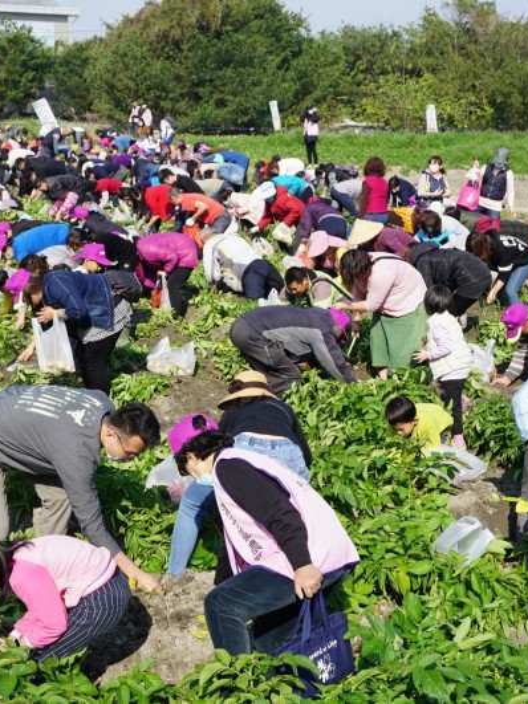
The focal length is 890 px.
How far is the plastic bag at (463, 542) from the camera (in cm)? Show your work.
Edges: (475, 517), (442, 554)
True span ~ 30.0 cm
Apparent span = sqrt((475 - 442)**2 + (554 - 517)**2) = 50 px
Depth = focal length * true span / apparent span = 890 * 30.0 / 50 = 534.0 cm
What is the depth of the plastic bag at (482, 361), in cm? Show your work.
Edges: (486, 343), (491, 382)
True span ~ 37.5 cm
Apparent span = sqrt((491 - 486)**2 + (382 - 343)**2) = 39 px
Depth = focal length * true span / apparent span = 890 * 37.5 / 39 = 855.8 cm
